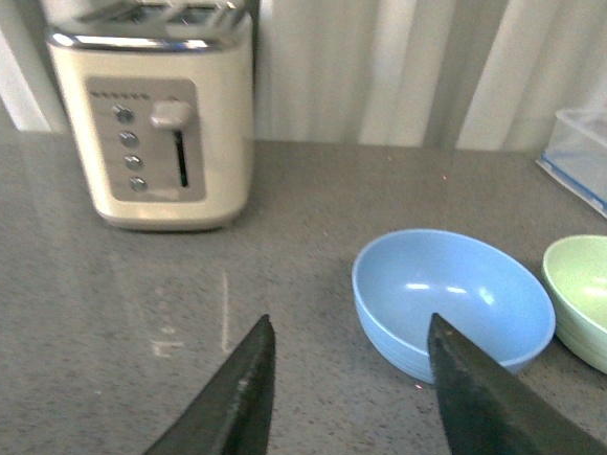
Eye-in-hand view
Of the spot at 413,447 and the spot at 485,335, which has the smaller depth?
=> the spot at 413,447
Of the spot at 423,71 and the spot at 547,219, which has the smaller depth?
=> the spot at 547,219
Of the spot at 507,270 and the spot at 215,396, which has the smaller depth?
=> the spot at 215,396
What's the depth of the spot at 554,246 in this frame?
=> roughly 33.2 cm
